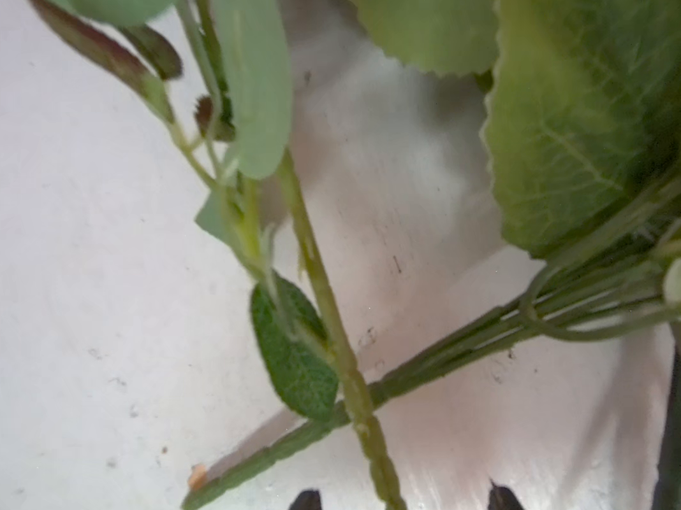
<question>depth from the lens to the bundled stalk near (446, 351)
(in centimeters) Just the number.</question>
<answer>12.0</answer>
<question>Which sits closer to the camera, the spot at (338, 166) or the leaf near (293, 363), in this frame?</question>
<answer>leaf near (293, 363)</answer>
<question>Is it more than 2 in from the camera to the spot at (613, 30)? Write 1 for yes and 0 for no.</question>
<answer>1</answer>
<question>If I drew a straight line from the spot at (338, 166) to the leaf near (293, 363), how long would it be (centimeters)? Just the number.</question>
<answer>5.9</answer>
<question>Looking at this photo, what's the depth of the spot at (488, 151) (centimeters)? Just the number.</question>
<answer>7.6</answer>
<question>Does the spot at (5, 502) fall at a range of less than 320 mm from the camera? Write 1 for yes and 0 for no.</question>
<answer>1</answer>
